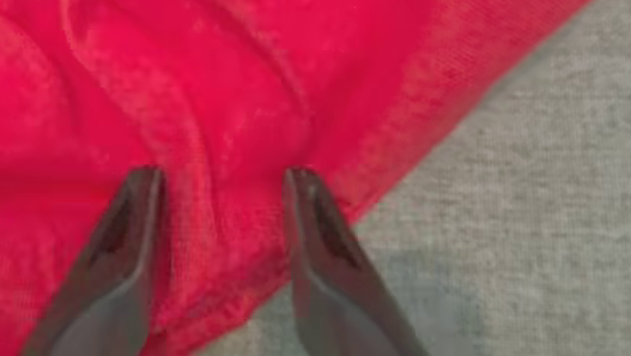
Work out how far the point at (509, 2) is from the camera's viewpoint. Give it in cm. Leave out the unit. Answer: 10.5
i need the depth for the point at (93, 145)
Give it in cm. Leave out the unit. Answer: 10.8
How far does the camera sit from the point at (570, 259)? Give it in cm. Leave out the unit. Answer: 10.4
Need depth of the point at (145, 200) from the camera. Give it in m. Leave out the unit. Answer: 0.096
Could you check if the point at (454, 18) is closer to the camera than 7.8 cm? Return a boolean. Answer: False
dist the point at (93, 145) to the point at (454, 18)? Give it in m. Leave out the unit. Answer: 0.069
